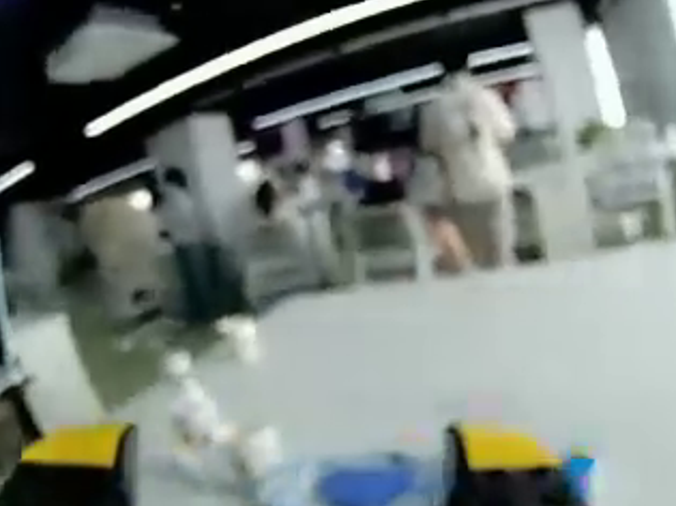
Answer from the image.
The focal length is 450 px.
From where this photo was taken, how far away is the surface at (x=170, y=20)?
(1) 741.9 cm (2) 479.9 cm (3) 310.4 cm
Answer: (3) 310.4 cm
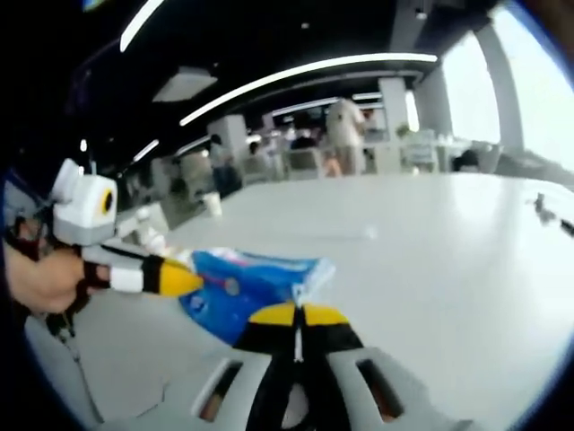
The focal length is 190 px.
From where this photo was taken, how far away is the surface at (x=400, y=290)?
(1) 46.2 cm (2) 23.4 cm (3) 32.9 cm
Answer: (2) 23.4 cm
